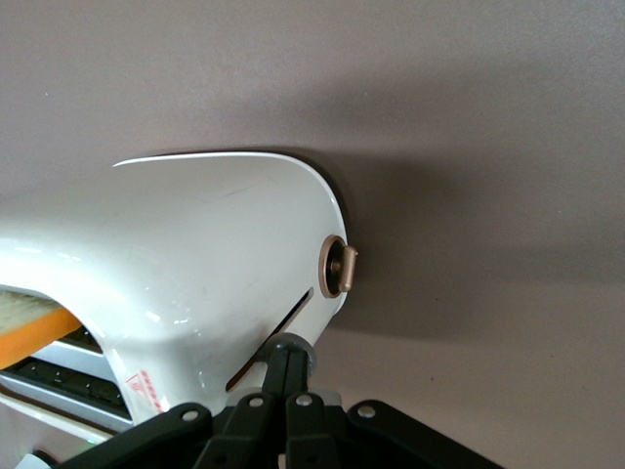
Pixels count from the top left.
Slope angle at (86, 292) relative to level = 15 degrees
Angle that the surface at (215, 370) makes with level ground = 67 degrees
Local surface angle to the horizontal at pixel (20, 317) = 86 degrees
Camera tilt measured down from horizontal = 55 degrees
